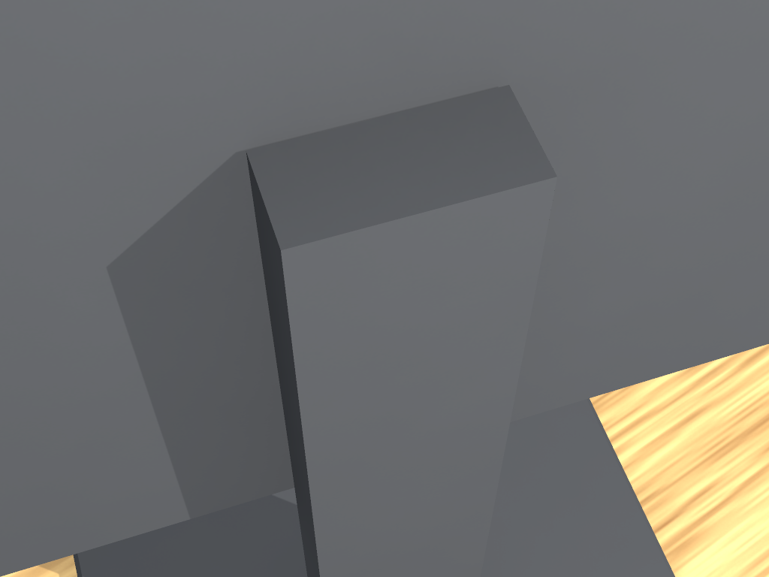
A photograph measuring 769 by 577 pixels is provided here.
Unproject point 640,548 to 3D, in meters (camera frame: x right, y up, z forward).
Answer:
(0.100, -0.102, 0.475)

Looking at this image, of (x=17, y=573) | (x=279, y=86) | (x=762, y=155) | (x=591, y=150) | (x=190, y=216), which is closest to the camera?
(x=279, y=86)

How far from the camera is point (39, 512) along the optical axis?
0.331m

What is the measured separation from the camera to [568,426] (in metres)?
0.504

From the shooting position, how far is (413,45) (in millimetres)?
229

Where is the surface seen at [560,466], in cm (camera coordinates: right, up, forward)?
(7.2, -7.3, 49.4)

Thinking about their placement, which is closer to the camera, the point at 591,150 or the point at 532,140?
the point at 532,140

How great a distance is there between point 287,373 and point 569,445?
0.798 ft

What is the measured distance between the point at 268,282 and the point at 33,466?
0.092 metres

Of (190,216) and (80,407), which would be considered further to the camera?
(80,407)

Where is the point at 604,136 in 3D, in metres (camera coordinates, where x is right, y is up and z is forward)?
(0.050, 0.034, 0.274)

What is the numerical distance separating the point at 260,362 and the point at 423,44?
0.106 m

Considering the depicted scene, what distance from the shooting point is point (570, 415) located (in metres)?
0.507

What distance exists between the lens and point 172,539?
1.564 feet

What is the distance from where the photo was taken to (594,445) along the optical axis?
50.0 cm

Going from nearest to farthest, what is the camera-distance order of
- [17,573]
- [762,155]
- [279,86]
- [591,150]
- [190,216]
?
[279,86]
[190,216]
[591,150]
[762,155]
[17,573]

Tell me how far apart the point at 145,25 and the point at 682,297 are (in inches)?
7.87

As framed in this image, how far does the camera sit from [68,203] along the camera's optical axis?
23.4cm

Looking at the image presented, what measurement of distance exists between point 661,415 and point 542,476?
0.210 ft

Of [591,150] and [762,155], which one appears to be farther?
[762,155]

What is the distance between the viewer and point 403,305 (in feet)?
0.829

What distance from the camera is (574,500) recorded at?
48.6 centimetres

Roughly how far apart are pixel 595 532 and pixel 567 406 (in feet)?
0.184
